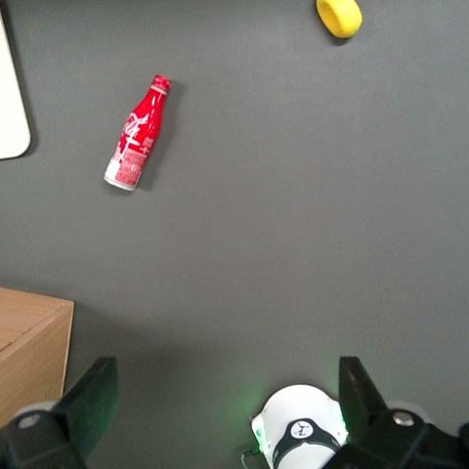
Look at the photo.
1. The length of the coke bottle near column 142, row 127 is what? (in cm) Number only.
18.8
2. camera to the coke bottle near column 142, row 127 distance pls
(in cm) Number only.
58.6
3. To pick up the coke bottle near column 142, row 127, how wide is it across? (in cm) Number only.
5.0
